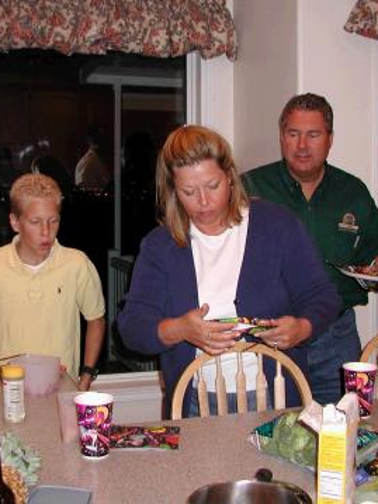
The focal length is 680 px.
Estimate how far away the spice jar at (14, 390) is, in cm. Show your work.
Opposite edges: (12, 364), (14, 423)
Actual size: about 15.3 cm
Size in pixels = sqrt((14 - 12)^2 + (423 - 364)^2) = 59 px
Distance = focal length * actual size / size in pixels = 680 * 15.3 / 59 = 176.3 cm
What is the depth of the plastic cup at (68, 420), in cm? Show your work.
Opposite edges: (67, 391), (68, 443)
Actual size: about 12.5 cm
Size in pixels = sqrt((68 - 67)^2 + (443 - 391)^2) = 52 px
Distance = focal length * actual size / size in pixels = 680 * 12.5 / 52 = 163.5 cm
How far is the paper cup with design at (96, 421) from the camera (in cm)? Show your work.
Opposite edges: (93, 391), (93, 459)
Actual size: about 15.3 cm
Size in pixels = 459 - 391 = 68 px
Distance = focal length * actual size / size in pixels = 680 * 15.3 / 68 = 153.0 cm
